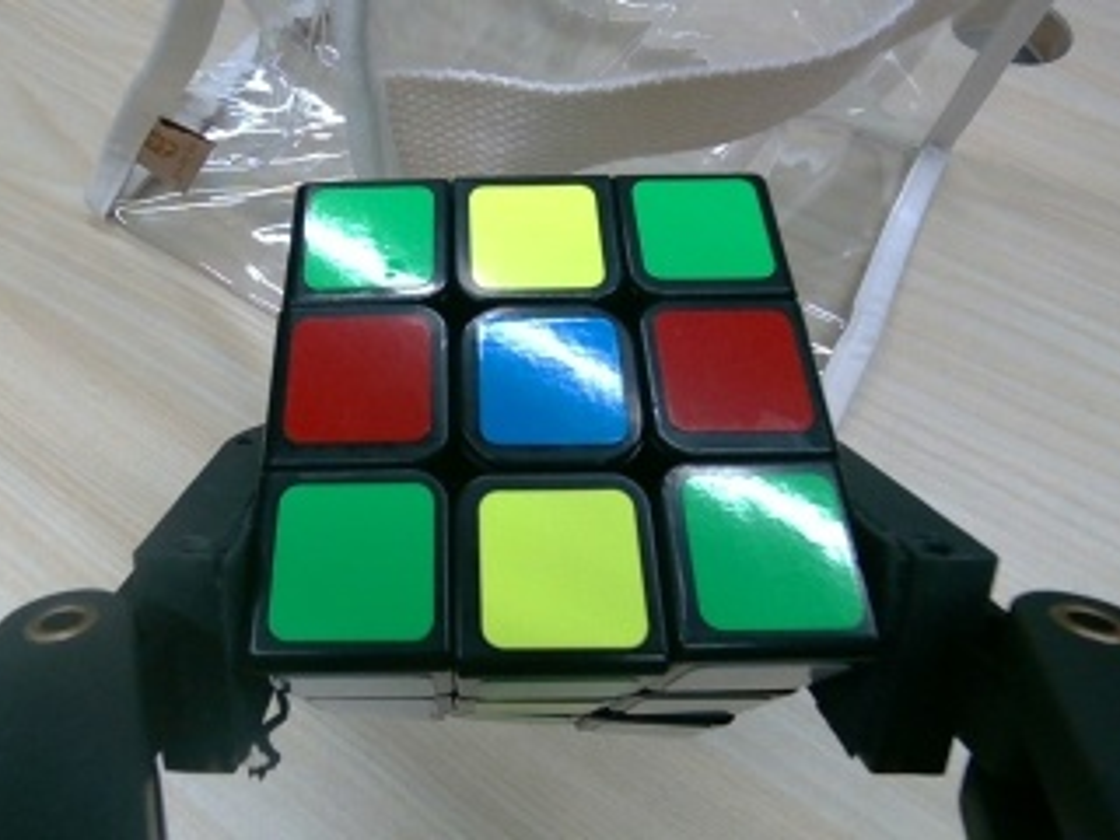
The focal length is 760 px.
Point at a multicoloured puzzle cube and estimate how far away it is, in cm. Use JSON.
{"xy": [558, 544], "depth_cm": 6.0}
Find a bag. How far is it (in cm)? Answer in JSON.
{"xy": [820, 96], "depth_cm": 17.6}
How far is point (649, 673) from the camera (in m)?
0.058
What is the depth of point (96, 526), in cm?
21.6
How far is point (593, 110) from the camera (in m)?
0.167
